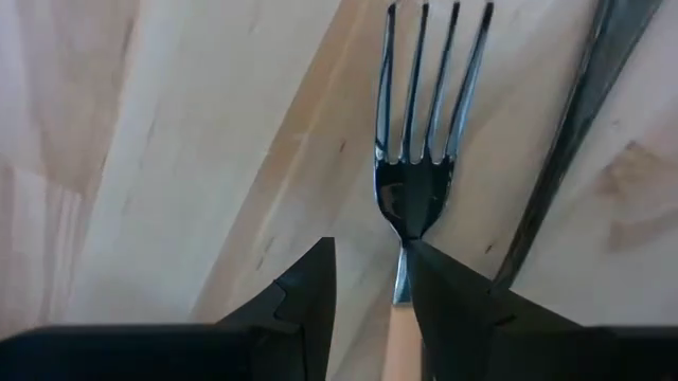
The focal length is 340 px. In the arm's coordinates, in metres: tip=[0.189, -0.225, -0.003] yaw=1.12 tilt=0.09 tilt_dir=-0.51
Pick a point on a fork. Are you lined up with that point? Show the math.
Fork: pixel (413, 178)
Going straight down, the gripper lands at: (372, 242)
Error right in the picture ≈ 0.011 m
Error up in the picture ≈ 0.024 m
Picture right, in the arm's axes = (cos(yaw), sin(yaw)) = (cos(1.12), sin(1.12)) = (0.436, 0.900)
Picture up, in the arm's axes = (-sin(yaw), cos(yaw)) = (-0.900, 0.436)
Move = error right × picture right + error up × picture up = 0.011 × (0.436, 0.900) + 0.024 × (-0.900, 0.436) = (-0.017, 0.020) m
New position = tip + move = (0.189, -0.225) + (-0.017, 0.020) = (0.172, -0.205) m
Length of the move = √((-0.017)² + 0.020²) = 0.026 m
Lined up (within 0.02 m)? 0.026 ≥ 0.02, so no
